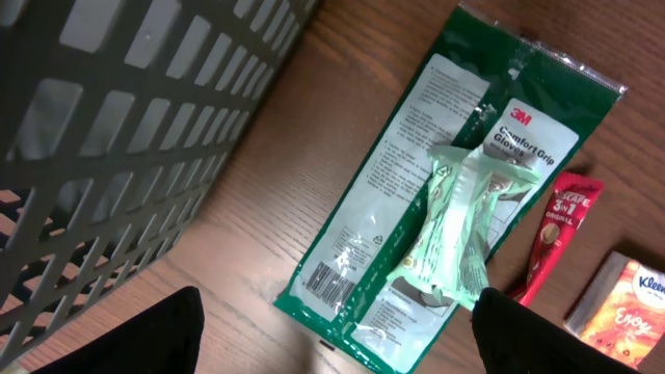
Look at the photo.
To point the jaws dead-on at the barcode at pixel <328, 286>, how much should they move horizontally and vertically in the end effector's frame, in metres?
Left by 0.005 metres / down by 0.135 metres.
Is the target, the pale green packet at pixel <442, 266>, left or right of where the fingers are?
Right.
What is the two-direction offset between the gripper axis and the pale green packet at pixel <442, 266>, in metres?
Right by 0.078 metres / down by 0.085 metres.
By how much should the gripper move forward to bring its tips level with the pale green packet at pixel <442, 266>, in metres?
0.122 metres.
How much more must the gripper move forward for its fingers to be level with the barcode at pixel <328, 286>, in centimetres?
15.6 centimetres.
